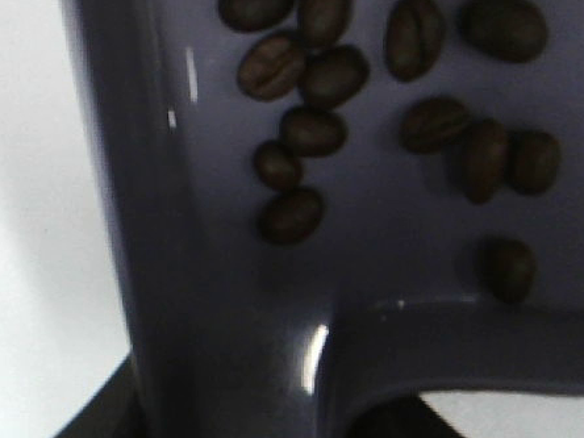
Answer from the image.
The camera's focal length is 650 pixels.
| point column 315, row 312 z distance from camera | 5.2 inches |
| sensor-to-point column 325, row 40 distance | 4.5 inches |
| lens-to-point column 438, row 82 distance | 4.5 inches |
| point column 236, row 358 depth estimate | 5.3 inches |
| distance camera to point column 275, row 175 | 4.8 inches |
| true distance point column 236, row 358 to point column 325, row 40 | 2.6 inches |
